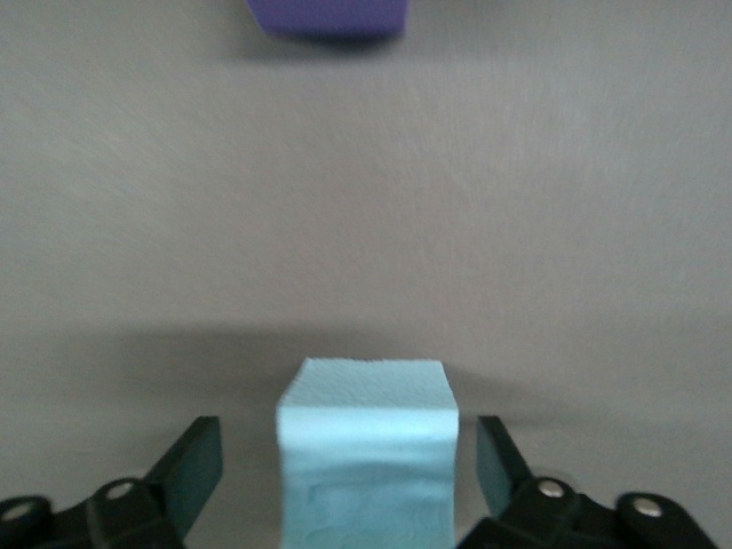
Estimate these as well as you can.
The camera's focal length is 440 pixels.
Measured from the camera, is pixel [389, 283] farther than the blue block near [366, 458]? (yes/no)
Yes
Measured from the camera, is pixel [435, 98] farther than pixel [316, 391]? (yes/no)
Yes
Need depth of pixel [475, 149] from the camera. In centimeters, please.
19.1
What's the range from the camera to pixel [378, 152], in centimeters?
19.2
Straight-line distance, pixel [327, 339] to the blue block near [366, 458], in centimeters?
6.3
need distance pixel [316, 391] to pixel [389, 283]
In centimeters, please.
6.0
How far is pixel [327, 339] from me, looking through this camera, in centimeters?
19.9
What is the depth value of pixel [140, 309], in centimeters?
19.8
